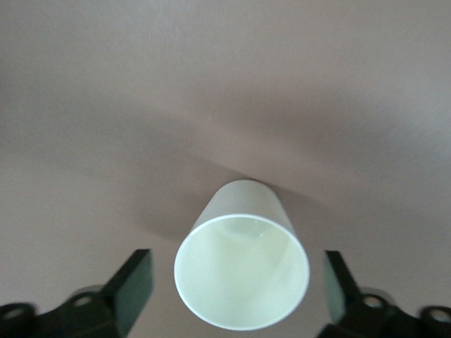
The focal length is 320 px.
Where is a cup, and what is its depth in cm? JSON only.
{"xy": [232, 284], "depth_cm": 21.0}
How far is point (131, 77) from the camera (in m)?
0.23
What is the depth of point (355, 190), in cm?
25.8
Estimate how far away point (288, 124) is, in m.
0.24
